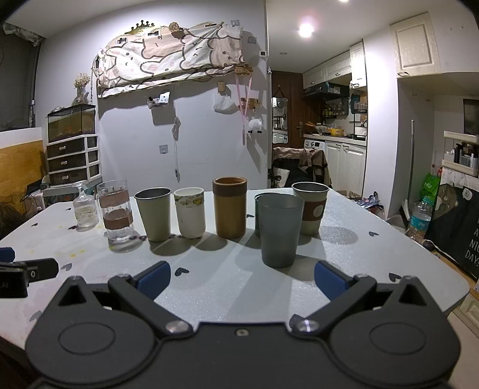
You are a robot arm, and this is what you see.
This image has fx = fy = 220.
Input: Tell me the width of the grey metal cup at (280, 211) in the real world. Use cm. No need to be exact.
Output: 6 cm.
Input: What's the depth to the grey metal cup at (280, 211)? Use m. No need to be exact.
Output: 0.33 m.
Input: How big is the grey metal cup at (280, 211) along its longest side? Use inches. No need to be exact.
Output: 5 in.
